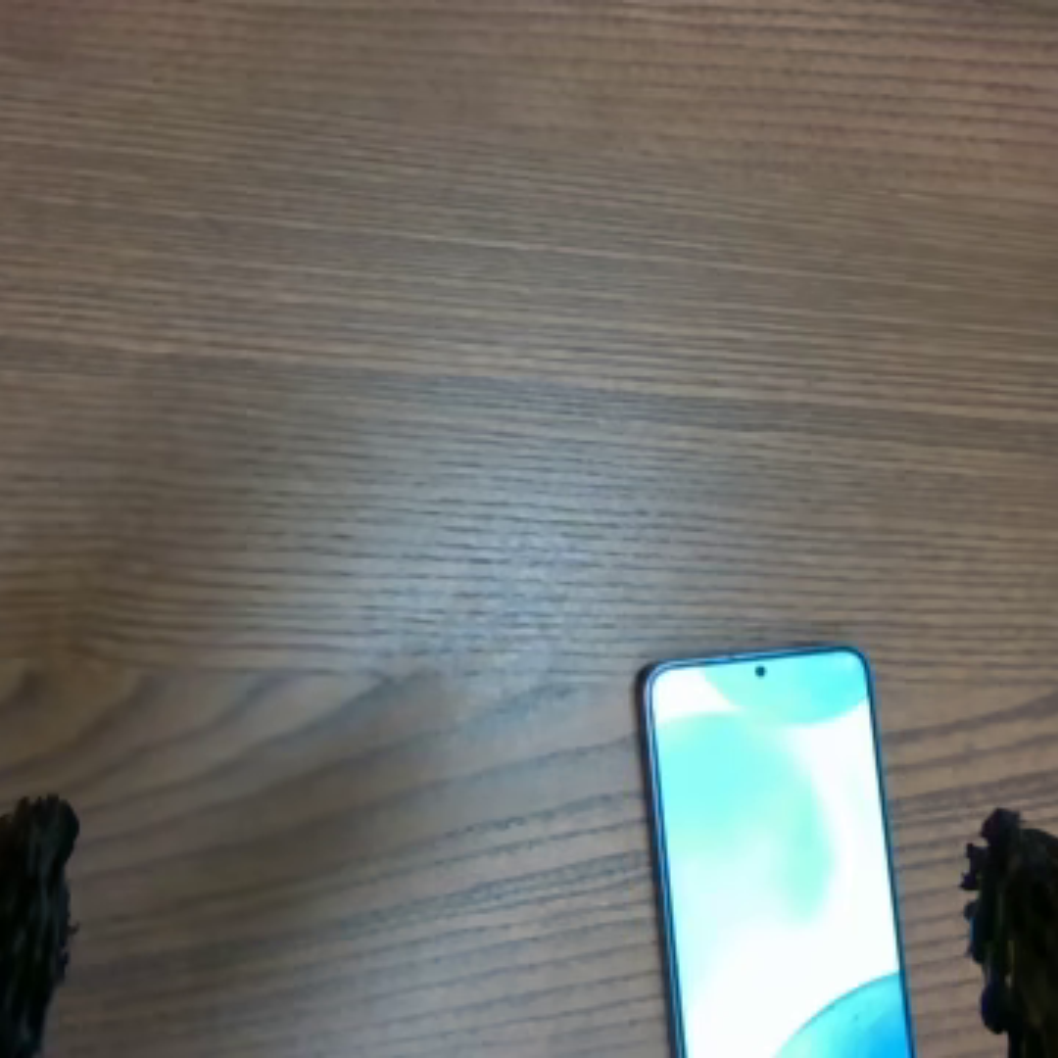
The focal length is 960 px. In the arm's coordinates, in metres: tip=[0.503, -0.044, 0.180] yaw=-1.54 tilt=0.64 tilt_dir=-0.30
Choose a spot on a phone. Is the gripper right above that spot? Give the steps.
Phone: pixel (774, 862)
Spot straight below the gripper: (373, 739)
Offset right in the picture ≈ 0.120 m
Offset up in the picture ≈ -0.036 m
Picture right, in the arm's axes = (cos(yaw), sin(yaw)) = (cos(-1.54), sin(-1.54)) = (0.031, -1.000)
Picture up, in the arm's axes = (-sin(yaw), cos(yaw)) = (1.000, 0.031)
Move = offset right × picture right + offset up × picture up = 0.120 × (0.031, -1.000) + (-0.036) × (1.000, 0.031) = (-0.032, -0.121) m
New position = tip + move = (0.503, -0.044) + (-0.032, -0.121) = (0.471, -0.165) m
Distance to move = √((-0.032)² + (-0.121)²) = 0.125 m
Lined up (within 0.02 m)? 0.125 ≥ 0.02, so no
